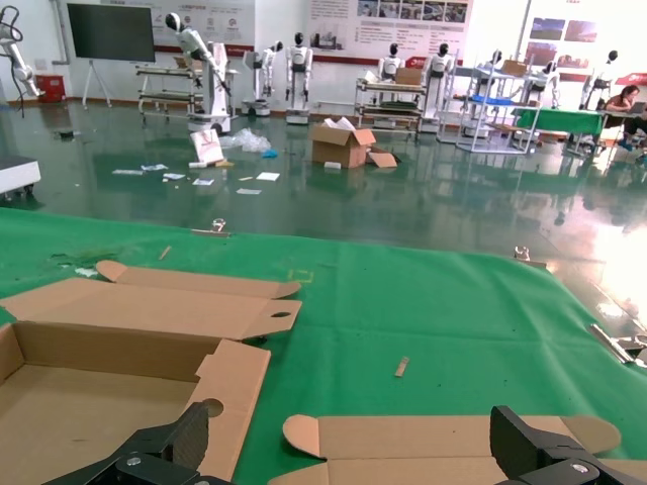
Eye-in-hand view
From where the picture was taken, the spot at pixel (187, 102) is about 5.4 m away.
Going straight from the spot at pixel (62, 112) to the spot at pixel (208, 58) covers 2.5 m.
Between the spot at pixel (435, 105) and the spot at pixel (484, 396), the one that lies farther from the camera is the spot at pixel (435, 105).
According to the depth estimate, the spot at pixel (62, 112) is 5.4 m from the camera.
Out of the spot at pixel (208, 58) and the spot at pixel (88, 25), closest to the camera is the spot at pixel (208, 58).
